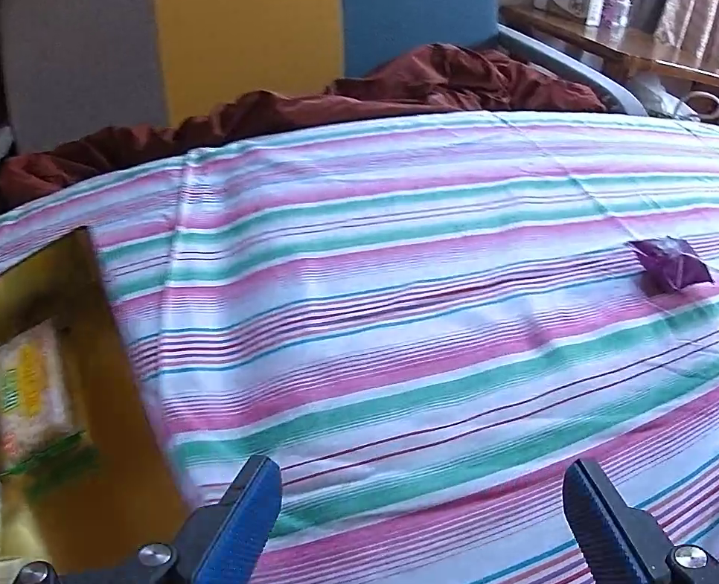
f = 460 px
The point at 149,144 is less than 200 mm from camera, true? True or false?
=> false
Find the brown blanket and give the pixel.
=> 305,108
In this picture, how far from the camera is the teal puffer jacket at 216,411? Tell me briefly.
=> No teal puffer jacket in view, so I can't say.
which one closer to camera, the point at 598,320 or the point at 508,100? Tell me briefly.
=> Should be the point at 598,320.
